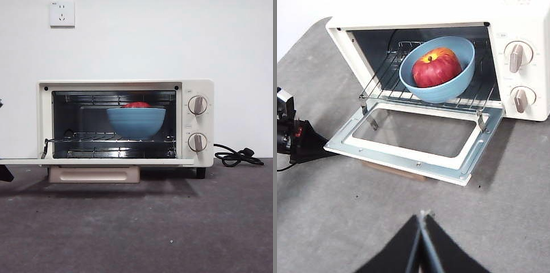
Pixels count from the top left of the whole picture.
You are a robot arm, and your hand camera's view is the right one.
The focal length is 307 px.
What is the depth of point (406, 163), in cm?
47.3
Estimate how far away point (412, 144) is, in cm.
57.8
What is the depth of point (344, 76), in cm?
79.8
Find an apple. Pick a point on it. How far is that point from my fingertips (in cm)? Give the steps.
Where the fingertips would meet: pixel (422, 222), depth ≈ 13.4 cm
Apple: pixel (437, 66), depth ≈ 44.5 cm
Forward = object depth - fingertip depth = 44.5 - 13.4 = 31.1 cm
Right of the fingertips ≈ 2.2 cm
Down from the fingertips ≈ -16.5 cm
Straight-line distance = √(forward² + right² + down²) = √(31.1² + 2.2² + (-16.5)²) = 35.3 cm
